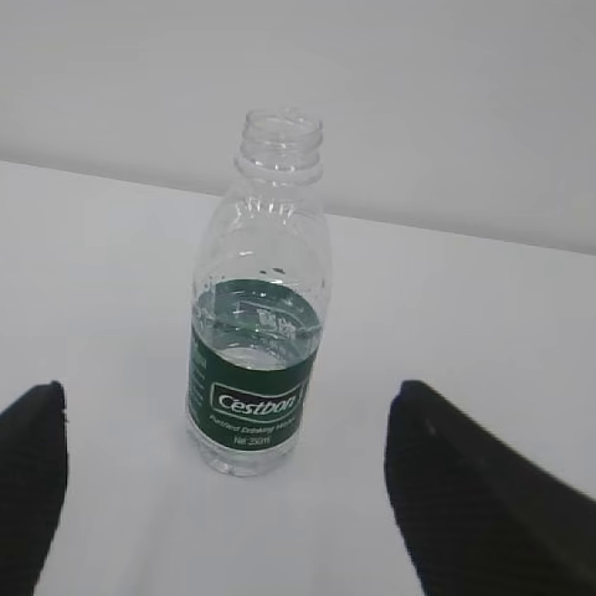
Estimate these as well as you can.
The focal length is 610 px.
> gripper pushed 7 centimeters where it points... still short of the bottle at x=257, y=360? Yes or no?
yes
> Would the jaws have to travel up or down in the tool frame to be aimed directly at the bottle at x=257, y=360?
Shift down.
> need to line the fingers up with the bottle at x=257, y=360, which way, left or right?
My answer: right.
